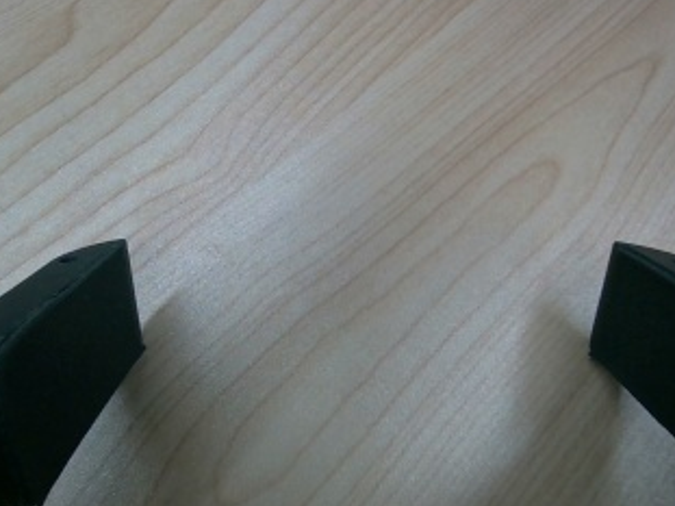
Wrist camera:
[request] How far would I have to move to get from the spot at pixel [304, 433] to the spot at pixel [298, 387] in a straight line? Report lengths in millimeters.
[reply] 9 mm
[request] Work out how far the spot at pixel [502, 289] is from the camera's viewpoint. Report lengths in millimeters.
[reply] 109 mm
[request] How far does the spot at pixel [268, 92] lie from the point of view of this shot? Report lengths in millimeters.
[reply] 131 mm
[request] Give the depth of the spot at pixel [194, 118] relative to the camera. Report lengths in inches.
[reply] 5.0 in
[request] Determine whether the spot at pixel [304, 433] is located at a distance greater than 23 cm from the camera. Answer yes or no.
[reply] no
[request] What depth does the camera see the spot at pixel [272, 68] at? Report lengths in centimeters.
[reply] 13.5 cm
